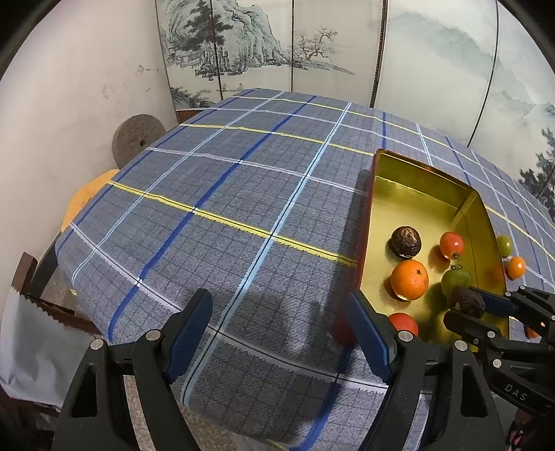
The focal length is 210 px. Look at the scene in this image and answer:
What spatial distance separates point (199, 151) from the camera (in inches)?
12.94

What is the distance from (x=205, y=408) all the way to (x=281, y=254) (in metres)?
0.157

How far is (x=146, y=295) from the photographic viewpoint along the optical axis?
175 millimetres

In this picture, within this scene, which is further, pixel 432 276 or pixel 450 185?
pixel 450 185

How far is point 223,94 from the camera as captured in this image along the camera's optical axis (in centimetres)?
115.1

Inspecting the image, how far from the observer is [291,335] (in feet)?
0.515

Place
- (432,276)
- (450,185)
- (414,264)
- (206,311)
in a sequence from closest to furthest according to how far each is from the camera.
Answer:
(206,311) < (414,264) < (432,276) < (450,185)

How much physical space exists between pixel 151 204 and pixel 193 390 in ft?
0.765

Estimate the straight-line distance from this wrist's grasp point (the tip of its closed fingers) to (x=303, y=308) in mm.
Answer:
54

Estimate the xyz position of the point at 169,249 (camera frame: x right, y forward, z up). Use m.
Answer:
(-0.116, 0.208, -0.016)

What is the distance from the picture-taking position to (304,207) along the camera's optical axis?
243mm

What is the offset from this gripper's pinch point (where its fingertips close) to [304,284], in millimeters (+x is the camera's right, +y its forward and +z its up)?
(24, 55, -9)

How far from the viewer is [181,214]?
239mm

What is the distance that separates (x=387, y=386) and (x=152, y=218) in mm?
307

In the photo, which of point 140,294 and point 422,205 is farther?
point 422,205

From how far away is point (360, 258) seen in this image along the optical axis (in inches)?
5.90

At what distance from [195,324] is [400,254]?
7.77 inches

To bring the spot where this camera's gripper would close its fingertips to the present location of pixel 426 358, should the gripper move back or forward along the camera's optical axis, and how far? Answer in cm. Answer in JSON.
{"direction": "back", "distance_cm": 7.4}

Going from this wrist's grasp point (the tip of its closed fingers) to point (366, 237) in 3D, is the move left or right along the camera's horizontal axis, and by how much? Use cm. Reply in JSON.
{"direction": "right", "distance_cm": 6.8}

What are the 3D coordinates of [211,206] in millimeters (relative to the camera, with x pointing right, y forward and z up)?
(-80, 246, 34)

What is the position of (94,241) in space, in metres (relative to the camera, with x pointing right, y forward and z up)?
(-0.254, 0.215, -0.009)

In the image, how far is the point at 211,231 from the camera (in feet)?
0.730

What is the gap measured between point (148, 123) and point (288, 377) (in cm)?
169.0

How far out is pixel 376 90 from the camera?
665mm

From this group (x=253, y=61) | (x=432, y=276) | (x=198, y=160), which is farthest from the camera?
(x=253, y=61)

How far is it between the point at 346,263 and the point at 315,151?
0.203 metres

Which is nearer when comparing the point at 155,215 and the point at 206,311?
the point at 206,311
